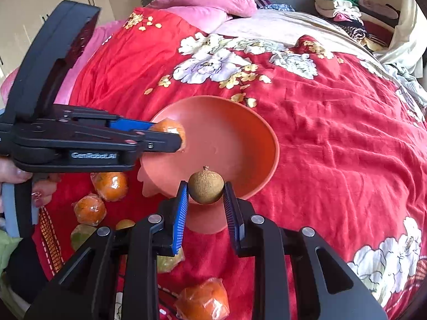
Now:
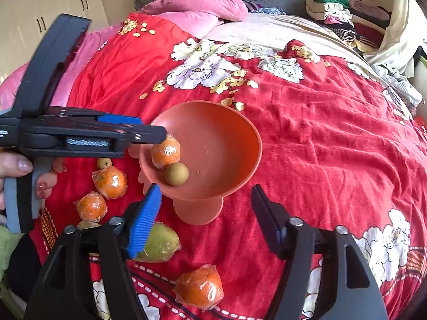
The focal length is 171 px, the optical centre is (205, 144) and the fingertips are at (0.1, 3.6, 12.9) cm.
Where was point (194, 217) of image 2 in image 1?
[201, 225]
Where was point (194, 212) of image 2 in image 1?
[200, 220]
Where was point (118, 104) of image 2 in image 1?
[122, 99]
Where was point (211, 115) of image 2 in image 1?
[221, 111]
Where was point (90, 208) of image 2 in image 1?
[88, 210]
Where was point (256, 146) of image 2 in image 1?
[272, 147]
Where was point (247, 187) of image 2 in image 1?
[261, 193]
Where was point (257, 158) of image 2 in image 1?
[274, 160]
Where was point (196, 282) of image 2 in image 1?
[200, 299]
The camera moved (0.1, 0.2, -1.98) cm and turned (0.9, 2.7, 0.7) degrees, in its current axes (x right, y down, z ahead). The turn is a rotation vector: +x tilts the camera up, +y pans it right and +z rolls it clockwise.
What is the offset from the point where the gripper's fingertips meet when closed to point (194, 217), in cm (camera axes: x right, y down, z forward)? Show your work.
Same point in image 1: (201, 225)
Lens distortion: too large to triangulate
Estimated depth ≈ 14.5 cm
Right of the camera ≈ -1.0 cm
Down from the camera ≈ 6.6 cm
Offset = (right, down, depth) − fingertips = (-1.0, 6.6, 14.5) − (0.1, 3.6, 12.9) = (-1.1, 3.0, 1.6) cm
Would the fingertips close on that exact spot? no
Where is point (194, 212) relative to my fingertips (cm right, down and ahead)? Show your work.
Same point in image 1: (200, 220)
Lens distortion: too large to triangulate
Estimated depth ≈ 14.8 cm
Right of the camera ≈ -1.0 cm
Down from the camera ≈ 6.2 cm
Offset = (right, down, depth) − fingertips = (-1.0, 6.2, 14.8) − (0.1, 3.6, 12.9) = (-1.1, 2.6, 1.9) cm
Would the fingertips close on that exact spot? no
